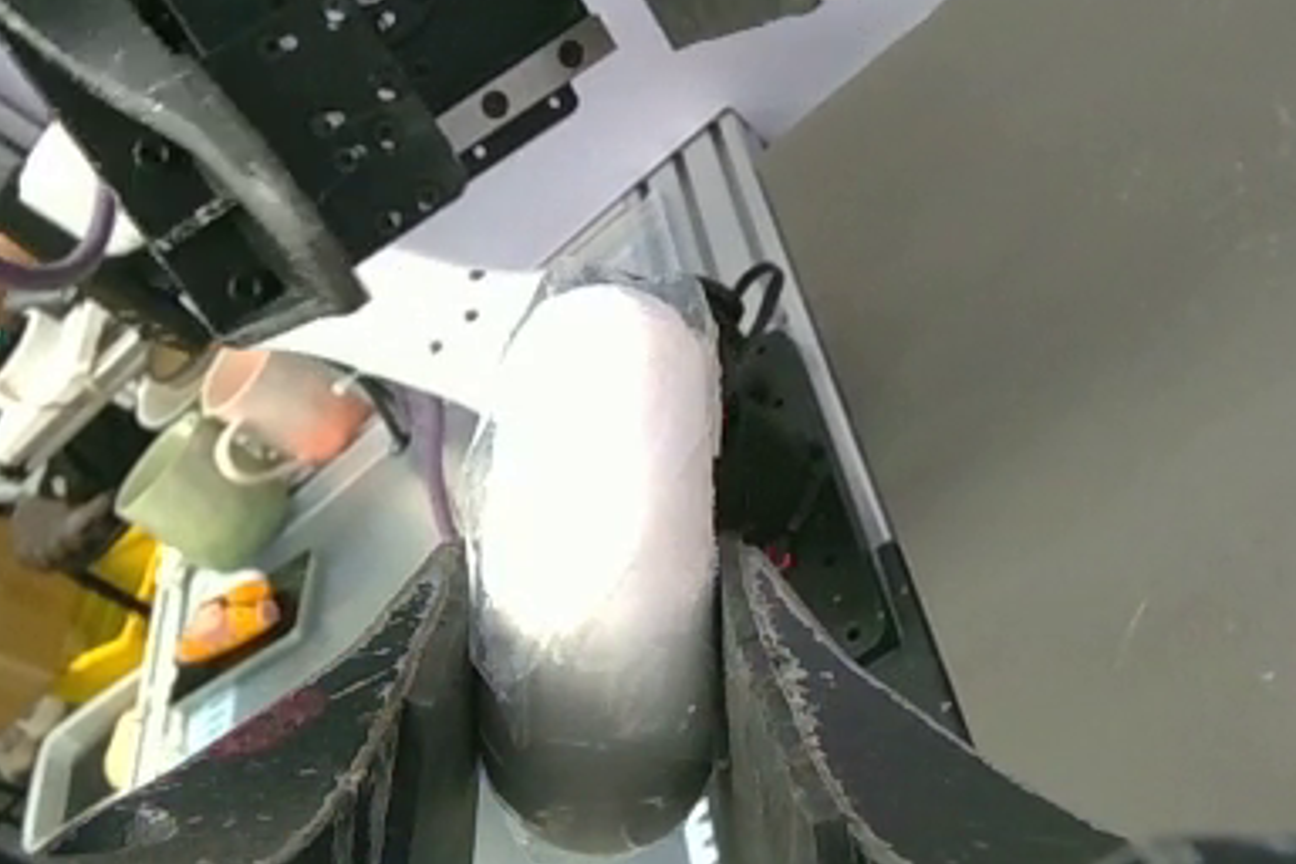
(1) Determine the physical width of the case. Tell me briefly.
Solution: 2.5 cm, roughly.
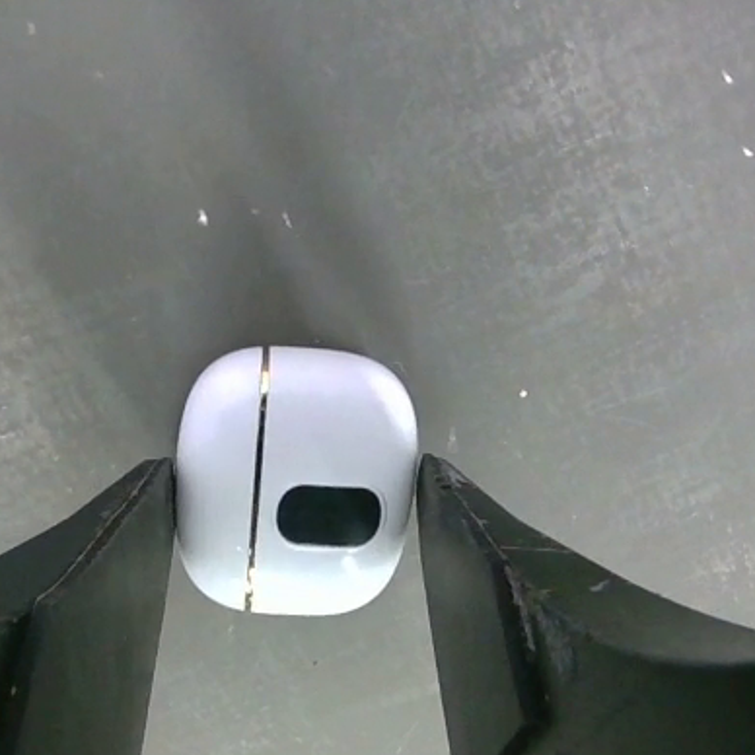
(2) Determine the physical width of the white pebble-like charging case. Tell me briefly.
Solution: 4.4 cm, roughly.
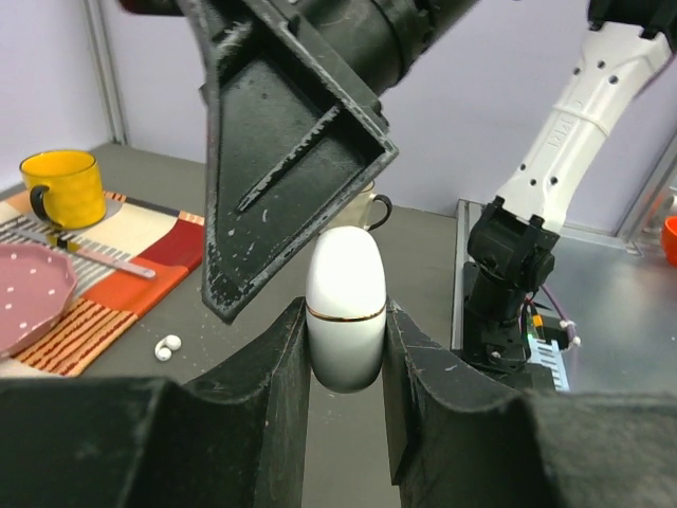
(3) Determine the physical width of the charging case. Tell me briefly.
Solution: 2.2 cm, roughly.
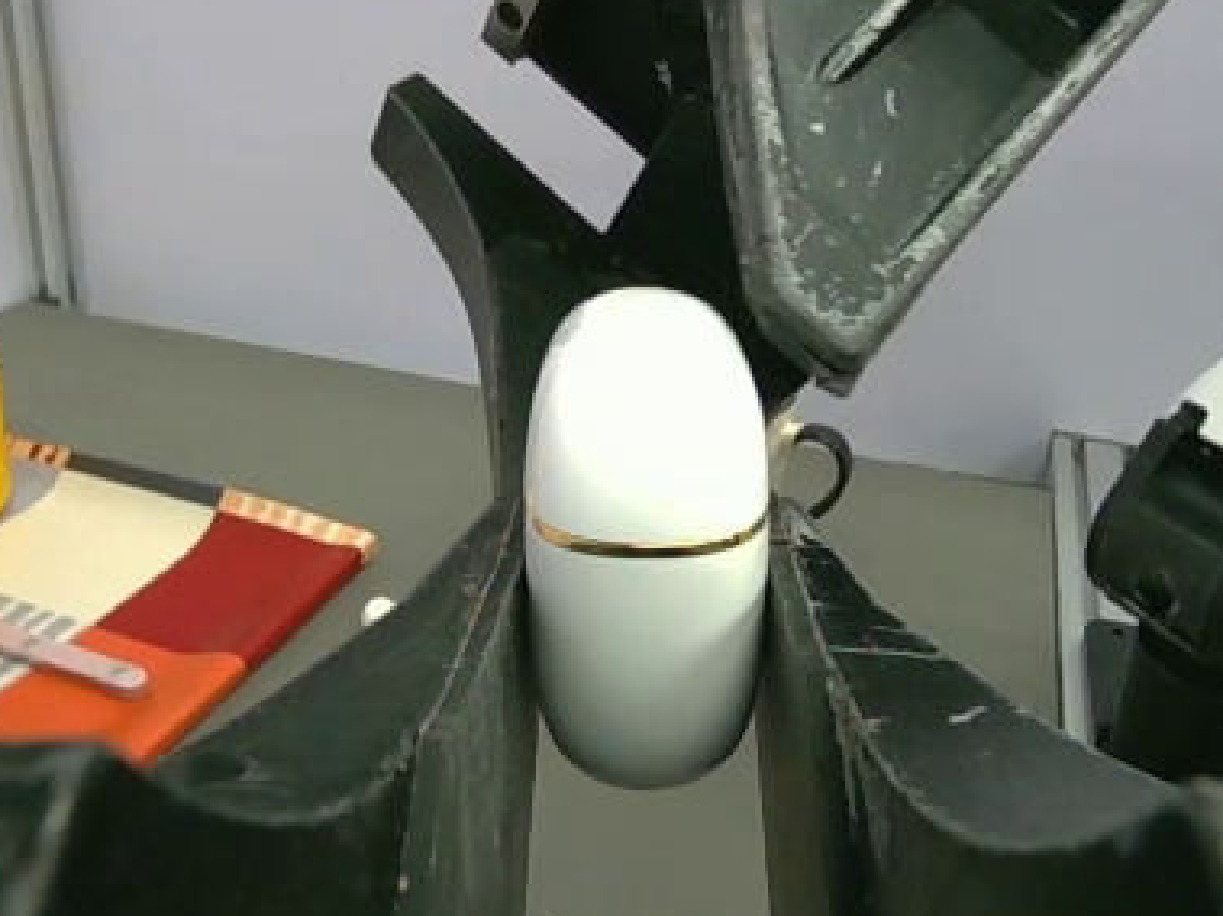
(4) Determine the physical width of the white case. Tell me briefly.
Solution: 2.2 cm, roughly.
